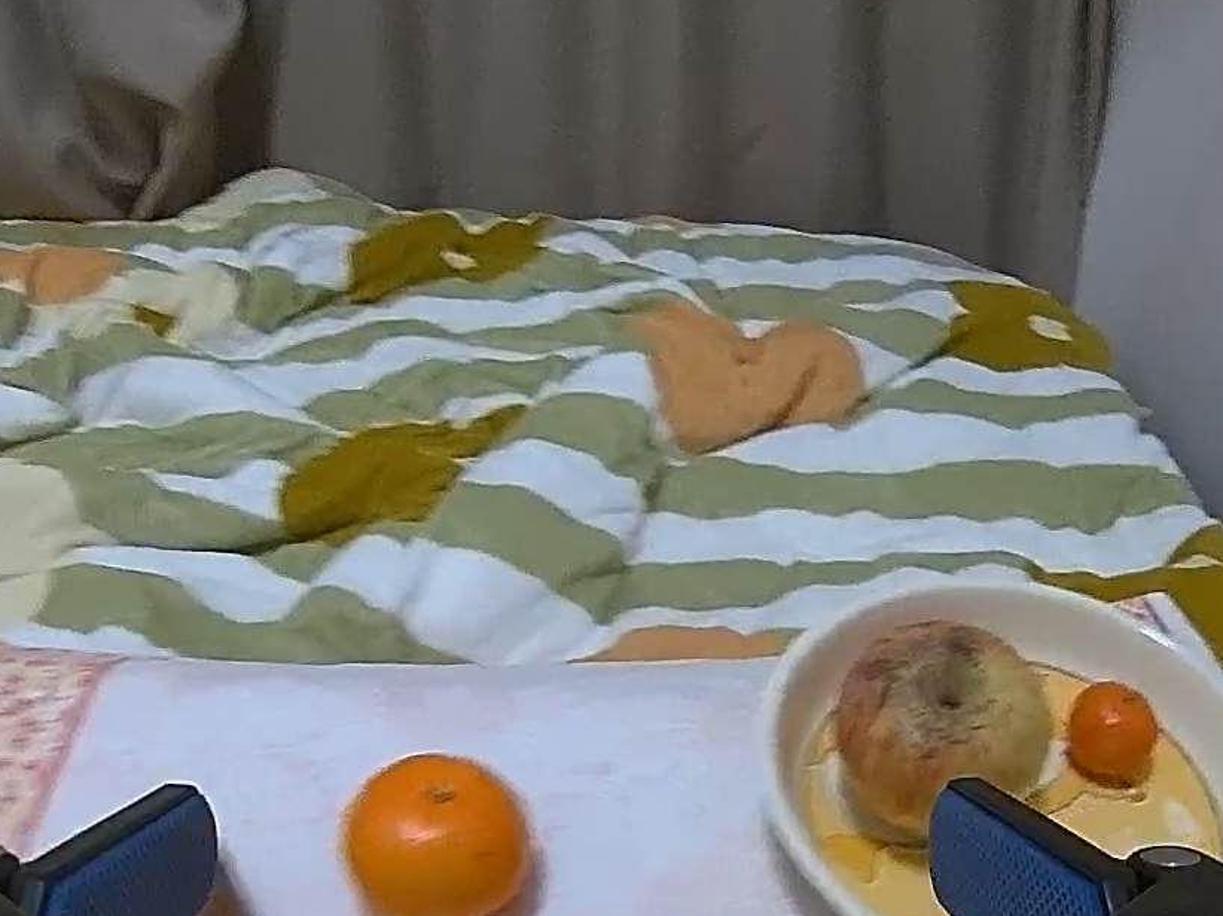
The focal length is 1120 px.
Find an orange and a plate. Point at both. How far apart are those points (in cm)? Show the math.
Orange: pixel (435, 840), depth ≈ 32.1 cm
Plate: pixel (1189, 745), depth ≈ 38.4 cm
Offset across the image ≈ 28.3 cm
Depth offset = 38.4 − 32.1 = 6.3 cm
Distance = √(offset across the image² + depth offset²) = √(28.3² + 6.3²) = 29.0 cm
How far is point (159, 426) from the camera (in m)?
0.929
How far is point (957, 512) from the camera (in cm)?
85.4
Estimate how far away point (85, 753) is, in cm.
39.3
